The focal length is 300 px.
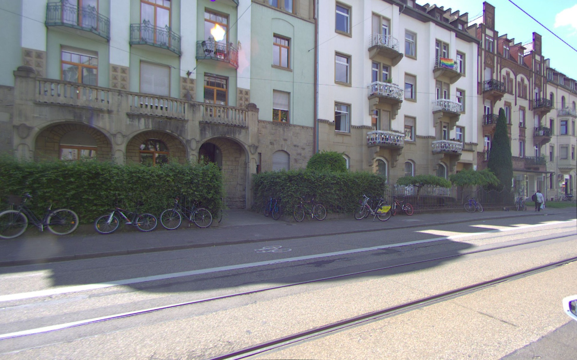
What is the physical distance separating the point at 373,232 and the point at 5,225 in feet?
34.2

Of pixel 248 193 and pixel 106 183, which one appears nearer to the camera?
pixel 106 183

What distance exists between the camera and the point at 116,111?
12.5m

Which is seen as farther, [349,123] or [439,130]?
[439,130]

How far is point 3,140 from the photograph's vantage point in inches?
482

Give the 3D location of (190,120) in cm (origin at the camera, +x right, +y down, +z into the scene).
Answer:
(-476, -281, 1406)

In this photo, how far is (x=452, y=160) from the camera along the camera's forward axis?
27.0 metres

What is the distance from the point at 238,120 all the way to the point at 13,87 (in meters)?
8.72

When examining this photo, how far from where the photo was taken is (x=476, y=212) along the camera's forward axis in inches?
668

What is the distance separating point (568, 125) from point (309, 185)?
152ft

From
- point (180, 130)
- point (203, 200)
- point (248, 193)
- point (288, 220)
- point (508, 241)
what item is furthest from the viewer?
point (248, 193)

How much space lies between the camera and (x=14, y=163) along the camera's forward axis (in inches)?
317

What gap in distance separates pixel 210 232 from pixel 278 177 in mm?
4712

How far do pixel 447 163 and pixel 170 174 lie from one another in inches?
1006

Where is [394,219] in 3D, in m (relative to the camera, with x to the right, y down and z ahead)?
(4.54, 1.56, 12.95)

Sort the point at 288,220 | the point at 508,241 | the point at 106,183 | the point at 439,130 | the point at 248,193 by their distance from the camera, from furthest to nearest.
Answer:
the point at 439,130
the point at 248,193
the point at 288,220
the point at 106,183
the point at 508,241

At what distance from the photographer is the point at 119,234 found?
8.35 metres

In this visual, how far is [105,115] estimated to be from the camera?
1236 centimetres

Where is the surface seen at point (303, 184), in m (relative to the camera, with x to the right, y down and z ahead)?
(0.57, 0.12, 12.74)

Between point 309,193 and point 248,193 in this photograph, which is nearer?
point 309,193

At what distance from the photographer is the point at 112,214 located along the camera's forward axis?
28.6 ft

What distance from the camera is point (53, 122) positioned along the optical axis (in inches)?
490

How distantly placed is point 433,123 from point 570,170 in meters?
33.3
